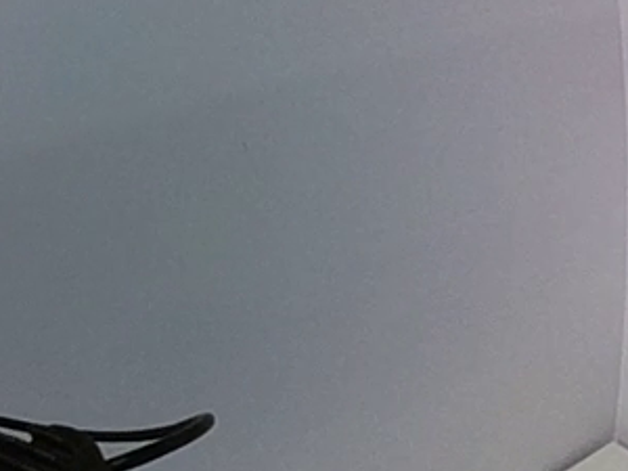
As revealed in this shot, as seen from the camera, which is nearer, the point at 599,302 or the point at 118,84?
the point at 118,84

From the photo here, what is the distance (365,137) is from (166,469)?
29.8 centimetres

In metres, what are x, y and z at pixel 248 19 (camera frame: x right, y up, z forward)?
(-0.044, 0.147, 0.475)

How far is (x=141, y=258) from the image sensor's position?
18.97 inches

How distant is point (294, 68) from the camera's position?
500mm

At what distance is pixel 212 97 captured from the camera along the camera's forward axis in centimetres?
47.7

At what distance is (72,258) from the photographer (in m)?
0.459

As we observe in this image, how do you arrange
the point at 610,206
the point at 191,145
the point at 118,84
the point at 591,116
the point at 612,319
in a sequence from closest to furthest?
1. the point at 118,84
2. the point at 191,145
3. the point at 591,116
4. the point at 610,206
5. the point at 612,319

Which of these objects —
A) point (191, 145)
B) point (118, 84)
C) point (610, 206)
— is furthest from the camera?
point (610, 206)

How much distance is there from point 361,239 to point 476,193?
0.117 metres

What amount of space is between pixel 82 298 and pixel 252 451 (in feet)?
0.638

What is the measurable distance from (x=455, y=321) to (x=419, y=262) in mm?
75

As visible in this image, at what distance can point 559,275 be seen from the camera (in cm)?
68.3

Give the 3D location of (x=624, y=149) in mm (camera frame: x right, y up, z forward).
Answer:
(320, 82, 690)

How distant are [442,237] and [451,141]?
8.1cm

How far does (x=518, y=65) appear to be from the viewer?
597mm

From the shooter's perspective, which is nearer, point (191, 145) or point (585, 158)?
point (191, 145)

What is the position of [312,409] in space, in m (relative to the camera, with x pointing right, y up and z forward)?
(0.001, -0.142, 0.580)

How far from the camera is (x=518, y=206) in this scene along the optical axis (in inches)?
24.94

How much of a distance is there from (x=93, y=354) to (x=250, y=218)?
148mm

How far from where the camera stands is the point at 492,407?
0.684 m

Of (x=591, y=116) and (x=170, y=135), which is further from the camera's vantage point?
(x=591, y=116)

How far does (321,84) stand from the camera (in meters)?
0.513
